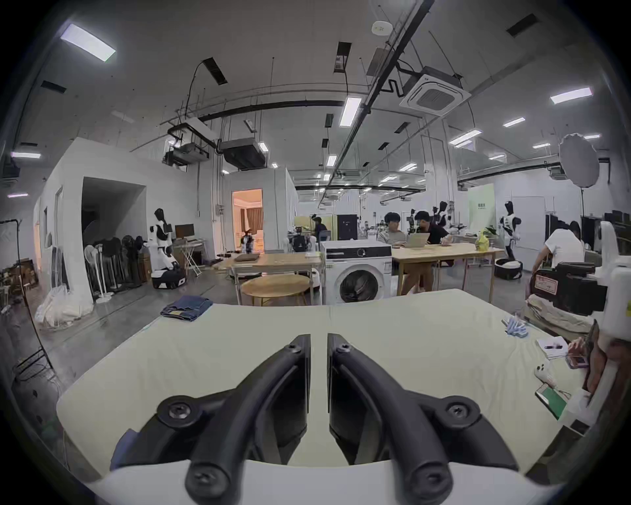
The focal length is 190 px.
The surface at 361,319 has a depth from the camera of 88 cm.
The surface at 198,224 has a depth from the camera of 526 cm.
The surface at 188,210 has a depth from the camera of 492 cm.
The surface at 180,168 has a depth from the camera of 472 cm.
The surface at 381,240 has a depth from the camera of 256 cm.
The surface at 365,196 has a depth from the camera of 766 cm.
